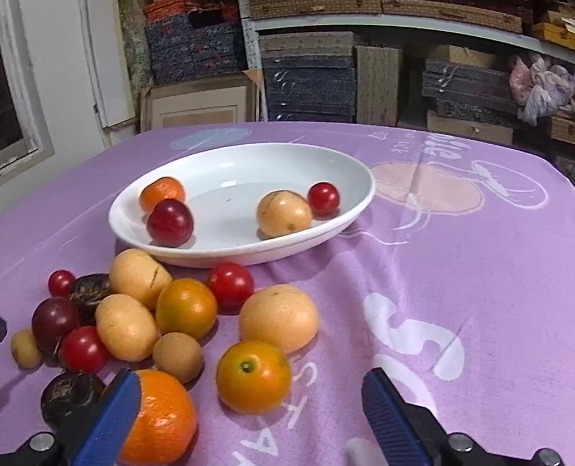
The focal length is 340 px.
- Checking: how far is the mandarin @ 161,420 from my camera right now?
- Its depth is about 12.2cm.
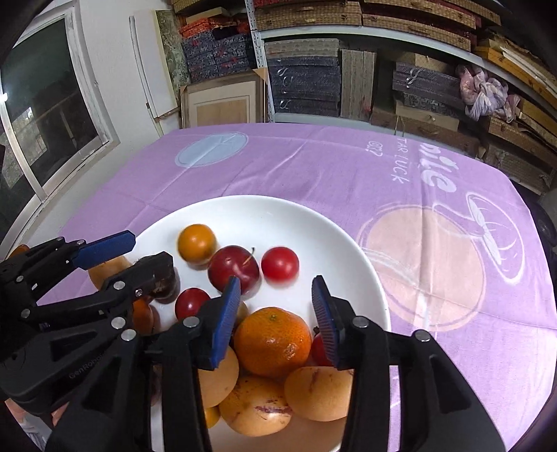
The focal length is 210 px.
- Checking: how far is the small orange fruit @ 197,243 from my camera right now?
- Its depth is about 18.6cm.
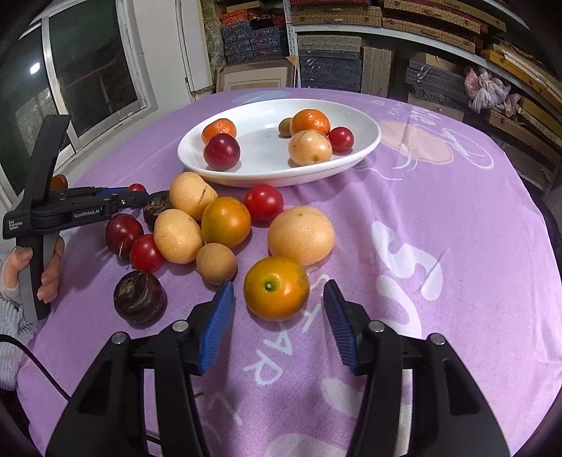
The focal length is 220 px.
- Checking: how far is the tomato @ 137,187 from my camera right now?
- Its depth is about 21.8cm.
